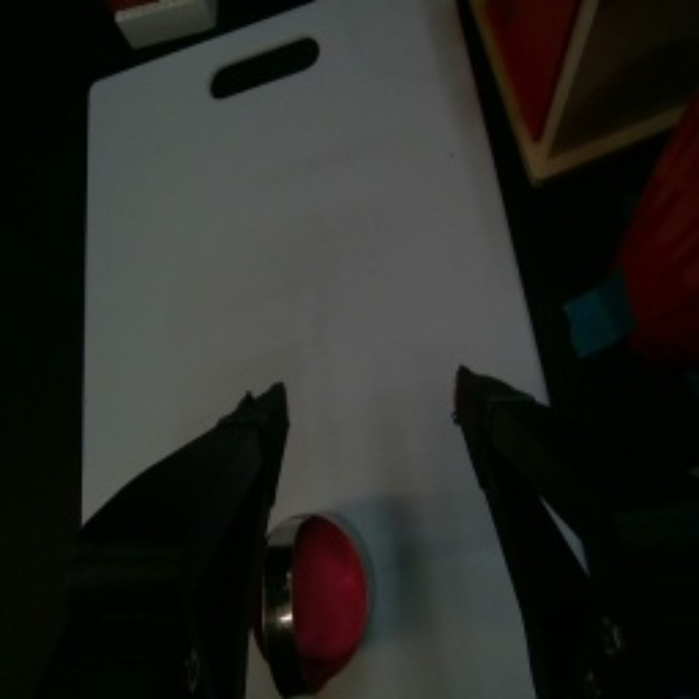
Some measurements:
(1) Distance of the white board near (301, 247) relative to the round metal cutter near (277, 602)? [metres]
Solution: 0.151
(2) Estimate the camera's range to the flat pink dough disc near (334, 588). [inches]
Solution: 7.6
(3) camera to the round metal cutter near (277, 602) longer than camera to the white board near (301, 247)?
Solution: no
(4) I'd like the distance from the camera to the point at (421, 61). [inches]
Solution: 10.5
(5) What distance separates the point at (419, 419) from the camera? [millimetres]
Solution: 216
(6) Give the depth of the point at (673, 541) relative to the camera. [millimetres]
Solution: 70
